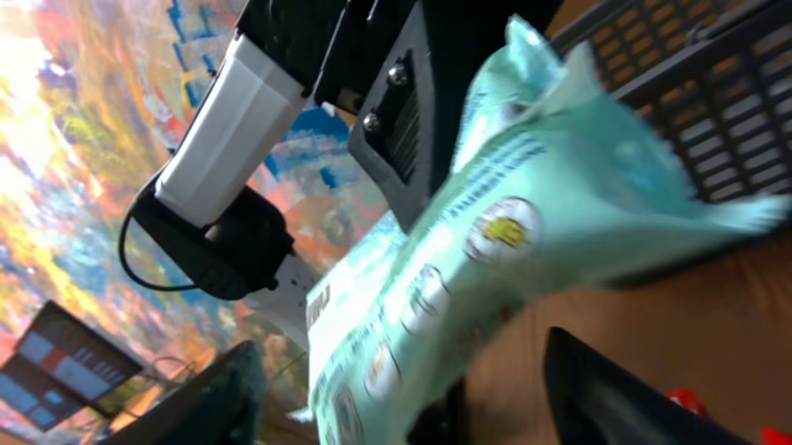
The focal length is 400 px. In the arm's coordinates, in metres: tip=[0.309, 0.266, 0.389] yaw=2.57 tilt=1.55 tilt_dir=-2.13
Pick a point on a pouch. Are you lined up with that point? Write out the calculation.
Pouch: pixel (520, 235)
Where the gripper would land if it went straight down: (391, 368)
Error right in the image ≈ 0.044 m
Error up in the image ≈ -0.016 m, after correcting for the viewing angle (in raw pixels, the point is above the landing spot)
Image right, in the arm's axes = (cos(yaw), sin(yaw)) = (cos(2.57), sin(2.57)) = (-0.841, 0.541)
Image up, in the arm's axes = (-sin(yaw), cos(yaw)) = (-0.541, -0.841)
Move = error right · image right + error up · image up = 0.044 · (-0.841, 0.541) + (-0.016) · (-0.541, -0.841) = (-0.028, 0.037) m
Target = tip + move = (0.309, 0.266) + (-0.028, 0.037) = (0.281, 0.303) m
Distance to move = √((-0.028)² + 0.037²) = 0.046 m
Lined up (within 0.02 m)? 0.046 ≥ 0.02, so no
